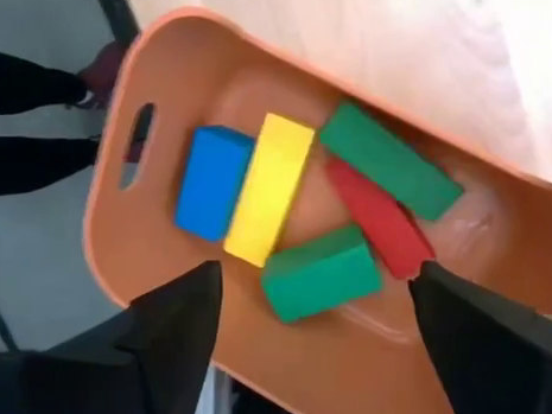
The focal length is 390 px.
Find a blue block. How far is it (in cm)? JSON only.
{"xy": [210, 180], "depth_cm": 21.5}
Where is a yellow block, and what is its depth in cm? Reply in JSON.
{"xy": [272, 186], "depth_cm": 21.8}
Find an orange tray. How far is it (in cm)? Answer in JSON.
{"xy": [128, 217], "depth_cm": 20.6}
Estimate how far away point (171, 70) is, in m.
0.17
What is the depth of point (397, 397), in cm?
20.2
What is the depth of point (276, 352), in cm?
20.6
